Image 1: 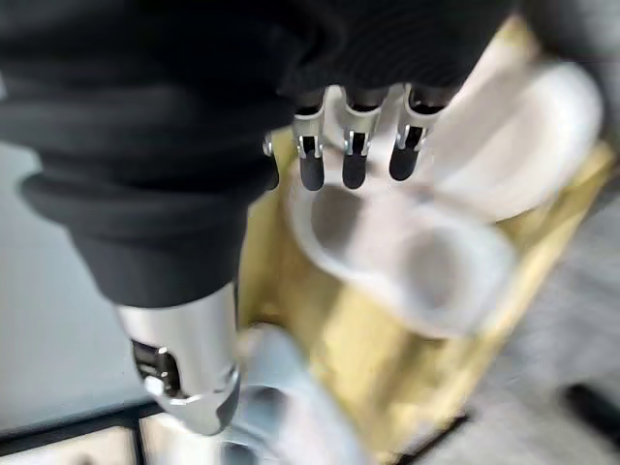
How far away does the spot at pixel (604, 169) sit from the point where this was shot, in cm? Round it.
38 centimeters

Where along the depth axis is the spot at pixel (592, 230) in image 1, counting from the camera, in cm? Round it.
46 centimeters

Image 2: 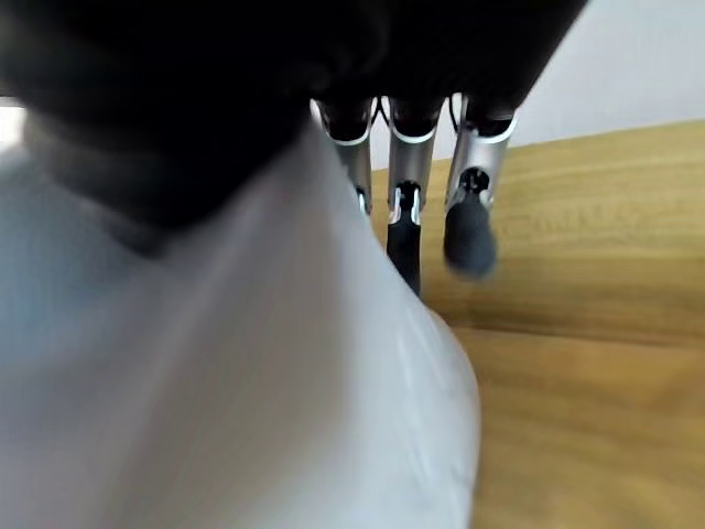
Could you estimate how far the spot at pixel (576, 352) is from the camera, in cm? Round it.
8 centimeters

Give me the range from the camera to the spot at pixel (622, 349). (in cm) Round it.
8 centimeters

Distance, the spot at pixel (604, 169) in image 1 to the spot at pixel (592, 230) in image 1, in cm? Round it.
12 centimeters

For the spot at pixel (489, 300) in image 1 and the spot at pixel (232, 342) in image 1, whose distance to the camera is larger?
the spot at pixel (489, 300) in image 1

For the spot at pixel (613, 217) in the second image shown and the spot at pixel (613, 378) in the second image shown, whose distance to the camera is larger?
the spot at pixel (613, 217) in the second image shown

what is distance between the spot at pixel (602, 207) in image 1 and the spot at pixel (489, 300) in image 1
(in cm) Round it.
46 centimeters

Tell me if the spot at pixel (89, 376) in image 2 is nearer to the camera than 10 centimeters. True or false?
true

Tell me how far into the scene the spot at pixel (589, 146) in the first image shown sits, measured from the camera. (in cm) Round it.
15 centimeters

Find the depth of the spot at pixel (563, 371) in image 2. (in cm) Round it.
8 centimeters

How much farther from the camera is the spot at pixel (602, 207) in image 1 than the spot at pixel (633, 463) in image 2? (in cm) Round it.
38 centimeters

